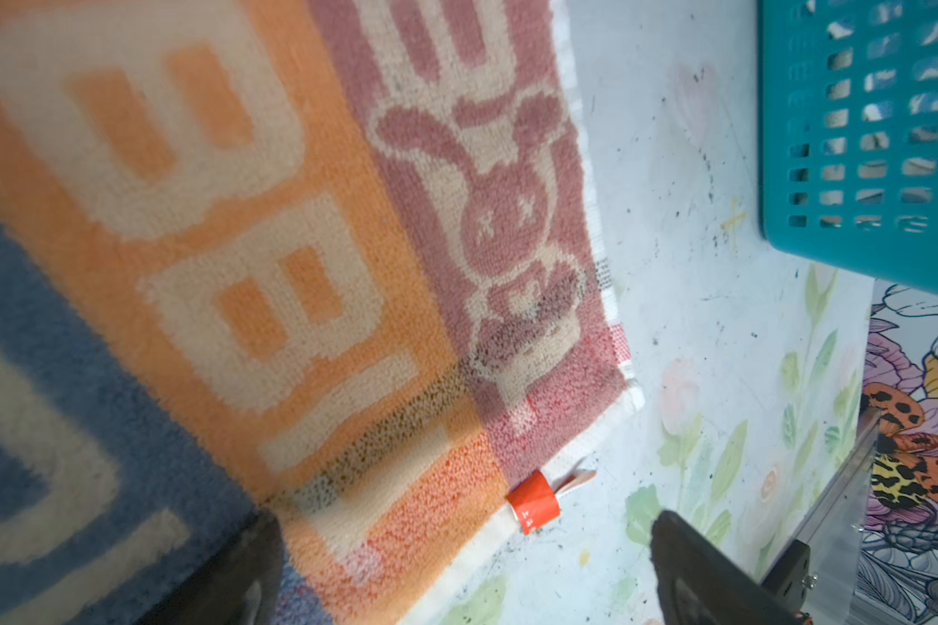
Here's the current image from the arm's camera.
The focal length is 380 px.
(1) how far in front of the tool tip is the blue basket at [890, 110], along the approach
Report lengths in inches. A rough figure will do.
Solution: 4
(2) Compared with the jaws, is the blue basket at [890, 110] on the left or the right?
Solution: right
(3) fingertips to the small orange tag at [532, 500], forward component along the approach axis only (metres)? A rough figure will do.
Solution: 0.04
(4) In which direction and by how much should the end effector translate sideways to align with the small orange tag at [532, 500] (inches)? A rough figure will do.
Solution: right: 1
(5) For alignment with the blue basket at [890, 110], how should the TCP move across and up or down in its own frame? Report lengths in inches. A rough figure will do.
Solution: right: 7, up: 4
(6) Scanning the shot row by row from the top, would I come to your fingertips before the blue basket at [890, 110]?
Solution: no
